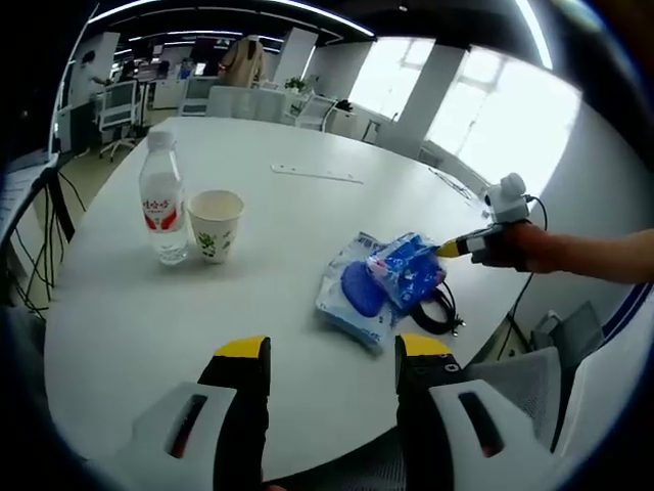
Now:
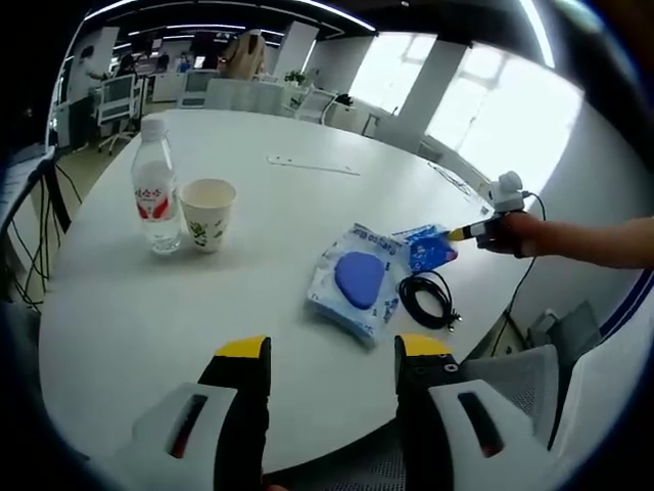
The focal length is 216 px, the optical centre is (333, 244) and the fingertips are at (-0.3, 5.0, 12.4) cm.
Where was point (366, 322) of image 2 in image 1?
[372, 330]
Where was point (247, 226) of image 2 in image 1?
[253, 236]
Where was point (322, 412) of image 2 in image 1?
[329, 418]
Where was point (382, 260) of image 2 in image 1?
[386, 268]
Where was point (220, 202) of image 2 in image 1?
[228, 213]
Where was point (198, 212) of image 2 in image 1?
[207, 223]
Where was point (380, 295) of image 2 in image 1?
[386, 302]
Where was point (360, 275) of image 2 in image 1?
[366, 284]
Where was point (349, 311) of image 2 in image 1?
[356, 319]
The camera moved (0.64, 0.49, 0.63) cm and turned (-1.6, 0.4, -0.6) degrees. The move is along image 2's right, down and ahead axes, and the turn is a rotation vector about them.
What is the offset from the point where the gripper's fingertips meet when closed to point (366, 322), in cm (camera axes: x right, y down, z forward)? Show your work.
In image 1: (372, 330)
Lens distortion: small
Without the rotation = (372, 330) rotated by (1.6, -0.4, 0.6) degrees = (369, 323)
Parallax in x = 369 - 366 = 3 px, too small to triangulate
Depth ~ 25.8 cm
Right of the camera ~ 4.1 cm
Down from the camera ~ 9.9 cm
From the fingertips = (right, down, depth) - fingertips = (4.1, 9.9, 25.8) - (-0.3, 5.0, 12.4) = (4.4, 4.9, 13.4) cm
Between the fingers? no
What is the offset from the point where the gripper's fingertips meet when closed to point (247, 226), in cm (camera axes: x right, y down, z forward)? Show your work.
In image 1: (253, 236)
Lens distortion: small
Without the rotation = (253, 236) rotated by (1.6, -0.4, 0.6) degrees = (251, 229)
Parallax in x = 251 - 247 = 4 px, too small to triangulate
Depth ~ 32.1 cm
Right of the camera ~ -13.6 cm
Down from the camera ~ -2.8 cm
From the fingertips = (right, down, depth) - fingertips = (-13.6, -2.8, 32.1) - (-0.3, 5.0, 12.4) = (-13.3, -7.8, 19.7) cm
Between the fingers? no
